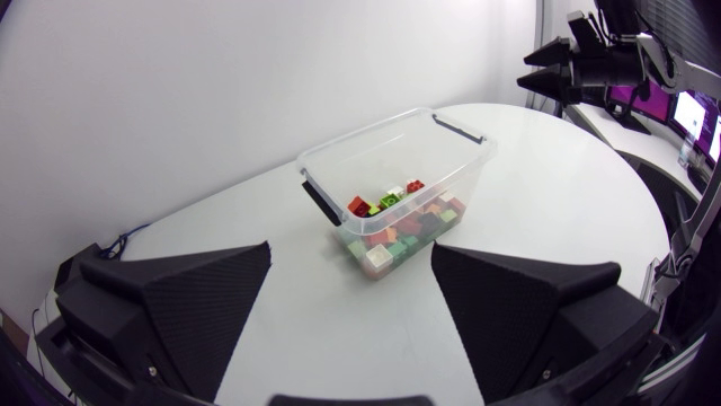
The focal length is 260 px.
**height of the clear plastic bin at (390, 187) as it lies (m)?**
0.177 m

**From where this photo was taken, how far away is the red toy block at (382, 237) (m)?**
0.322 m

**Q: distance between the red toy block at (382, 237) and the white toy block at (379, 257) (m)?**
0.054 m

